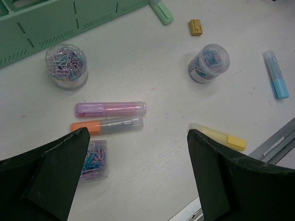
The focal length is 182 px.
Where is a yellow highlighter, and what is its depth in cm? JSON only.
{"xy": [220, 137], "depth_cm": 33.9}
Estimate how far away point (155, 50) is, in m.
0.36
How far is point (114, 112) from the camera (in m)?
0.30
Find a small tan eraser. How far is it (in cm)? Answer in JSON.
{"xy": [196, 27], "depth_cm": 38.2}
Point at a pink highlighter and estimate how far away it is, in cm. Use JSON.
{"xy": [111, 109], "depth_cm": 30.1}
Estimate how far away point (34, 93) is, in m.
0.29
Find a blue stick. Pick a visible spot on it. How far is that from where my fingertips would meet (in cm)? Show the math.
Where the fingertips would meet: at (137, 132), depth ~ 14.9 cm
Blue stick: at (276, 80), depth ~ 40.4 cm
Forward = object depth - fingertip depth = 40.4 - 14.9 = 25.5 cm
Right of the fingertips ~ 30.4 cm
Down from the fingertips ~ -8.8 cm
Distance = sqrt(forward**2 + right**2 + down**2) = sqrt(25.5**2 + 30.4**2 + (-8.8)**2) = 40.6 cm
